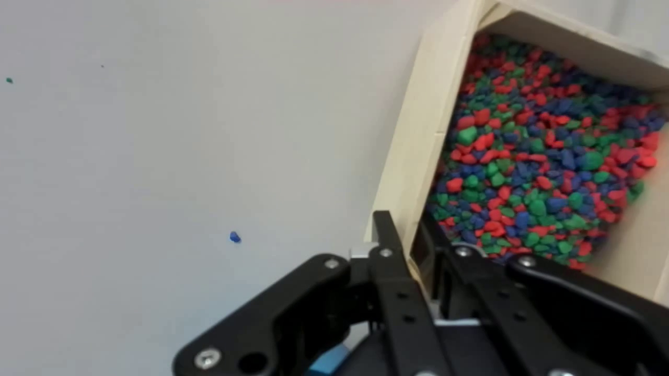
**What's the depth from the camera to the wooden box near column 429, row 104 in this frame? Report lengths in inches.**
6.8

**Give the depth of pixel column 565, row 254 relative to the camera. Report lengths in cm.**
21.9

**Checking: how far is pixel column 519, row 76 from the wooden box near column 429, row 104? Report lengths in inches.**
2.5

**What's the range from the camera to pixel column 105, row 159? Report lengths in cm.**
24.1

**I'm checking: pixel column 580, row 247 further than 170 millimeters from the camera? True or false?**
True.

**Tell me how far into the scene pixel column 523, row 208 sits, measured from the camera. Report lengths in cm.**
21.4

